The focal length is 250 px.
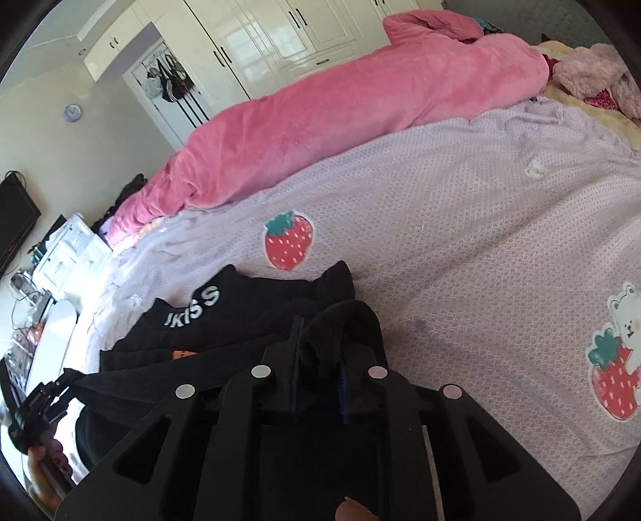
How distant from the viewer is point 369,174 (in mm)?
256

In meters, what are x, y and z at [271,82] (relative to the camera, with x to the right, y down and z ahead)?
(-0.457, -1.748, 1.869)

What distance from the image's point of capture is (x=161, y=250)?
400 millimetres

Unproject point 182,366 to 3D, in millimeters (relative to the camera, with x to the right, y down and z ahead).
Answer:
(-105, 80, 157)

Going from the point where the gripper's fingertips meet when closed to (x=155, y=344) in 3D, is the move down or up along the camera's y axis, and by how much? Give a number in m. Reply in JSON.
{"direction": "down", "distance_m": 0.058}

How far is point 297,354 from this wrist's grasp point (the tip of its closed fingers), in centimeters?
4.0

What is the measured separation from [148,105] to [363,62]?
3452 mm

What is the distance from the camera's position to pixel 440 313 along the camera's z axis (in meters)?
0.14

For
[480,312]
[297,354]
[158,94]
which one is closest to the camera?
[297,354]

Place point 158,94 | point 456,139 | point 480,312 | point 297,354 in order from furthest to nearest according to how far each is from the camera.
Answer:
point 158,94 > point 456,139 > point 480,312 > point 297,354

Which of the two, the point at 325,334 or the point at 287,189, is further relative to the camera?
the point at 287,189

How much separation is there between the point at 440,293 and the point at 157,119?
366.2cm

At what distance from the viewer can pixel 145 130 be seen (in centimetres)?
218.1

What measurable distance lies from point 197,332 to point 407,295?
0.635 feet

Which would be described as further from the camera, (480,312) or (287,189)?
(287,189)

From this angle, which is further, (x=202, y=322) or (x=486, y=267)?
(x=202, y=322)

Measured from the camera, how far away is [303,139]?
0.29 meters

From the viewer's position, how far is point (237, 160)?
0.34m

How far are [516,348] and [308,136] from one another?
0.30m

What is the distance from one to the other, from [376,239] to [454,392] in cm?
14.9

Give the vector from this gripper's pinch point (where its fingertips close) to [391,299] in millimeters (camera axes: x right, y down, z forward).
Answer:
(48, -12, 30)

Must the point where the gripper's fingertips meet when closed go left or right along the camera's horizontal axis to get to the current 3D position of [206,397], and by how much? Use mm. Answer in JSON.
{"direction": "left", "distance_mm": 39}

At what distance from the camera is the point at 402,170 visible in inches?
9.38

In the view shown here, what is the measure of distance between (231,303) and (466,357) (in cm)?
19.4

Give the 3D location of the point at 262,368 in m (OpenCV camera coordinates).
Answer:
(-0.019, 0.036, 0.078)

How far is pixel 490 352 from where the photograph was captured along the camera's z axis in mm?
107

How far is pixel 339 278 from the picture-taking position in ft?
0.56
